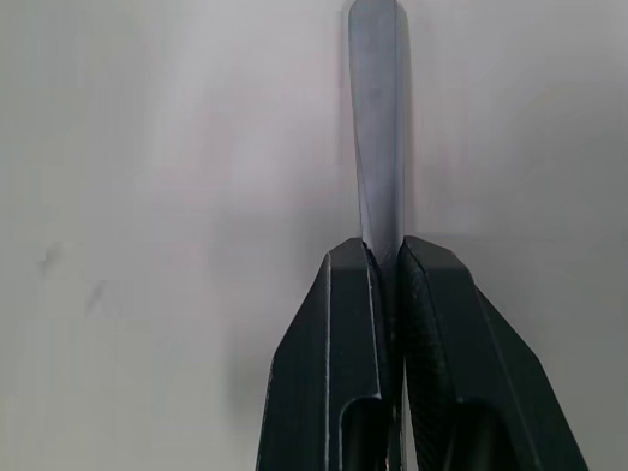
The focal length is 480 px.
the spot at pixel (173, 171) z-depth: 11 centimetres
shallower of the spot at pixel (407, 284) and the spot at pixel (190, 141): the spot at pixel (407, 284)
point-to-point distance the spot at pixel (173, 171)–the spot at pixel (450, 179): 6 centimetres
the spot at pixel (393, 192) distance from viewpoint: 9 centimetres
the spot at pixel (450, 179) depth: 11 centimetres
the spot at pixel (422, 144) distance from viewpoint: 11 centimetres
